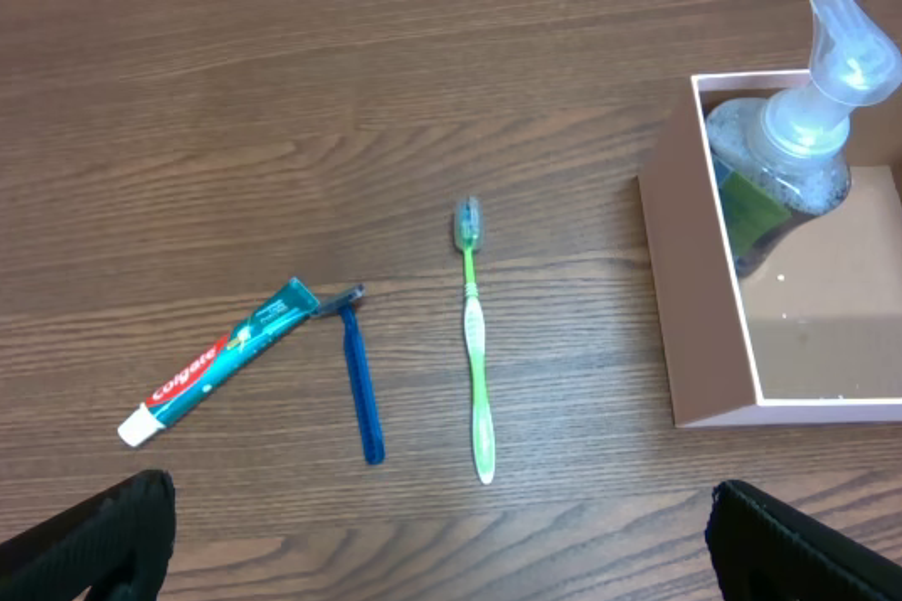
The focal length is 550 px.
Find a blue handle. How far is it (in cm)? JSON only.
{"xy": [354, 342], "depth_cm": 36.4}
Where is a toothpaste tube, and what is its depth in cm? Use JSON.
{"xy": [291, 305], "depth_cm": 37.1}
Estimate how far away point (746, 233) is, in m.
0.32
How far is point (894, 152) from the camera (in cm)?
37.7
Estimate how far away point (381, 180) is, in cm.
40.9
